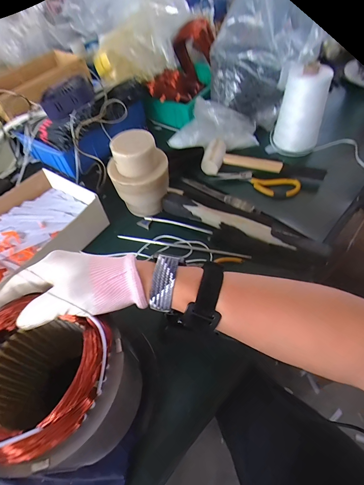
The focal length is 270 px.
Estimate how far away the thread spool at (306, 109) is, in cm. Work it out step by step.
Opposite edges: (316, 63), (292, 157)
Physical size across the line of sight ≈ 21.9 cm
Size in the image = √((316 − 292)² + (157 − 63)²) = 97 px
Depth = focal length × physical size / size in the image = 270 × 21.9 / 97 = 61.0 cm
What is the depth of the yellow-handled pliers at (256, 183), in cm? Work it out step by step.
Opposite edges: (216, 177), (300, 190)
Physical size across the line of sight ≈ 18.3 cm
Size in the image = √((300 − 216)² + (190 − 177)²) = 85 px
Depth = focal length × physical size / size in the image = 270 × 18.3 / 85 = 58.1 cm
